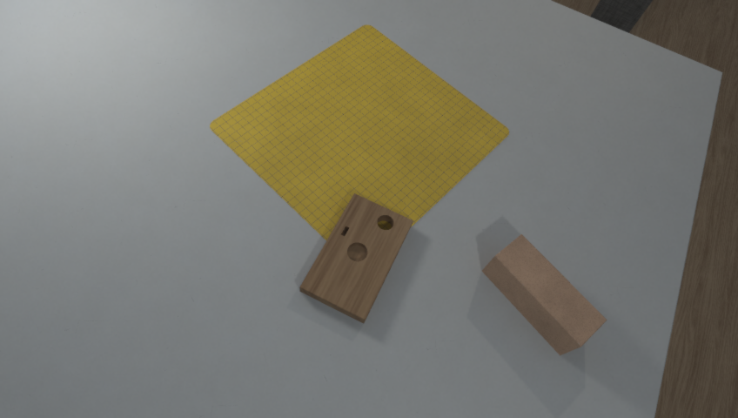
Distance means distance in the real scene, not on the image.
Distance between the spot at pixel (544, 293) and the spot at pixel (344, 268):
20.1 cm
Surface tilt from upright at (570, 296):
90°
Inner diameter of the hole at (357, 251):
2.2 cm
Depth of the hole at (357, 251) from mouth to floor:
0.7 cm
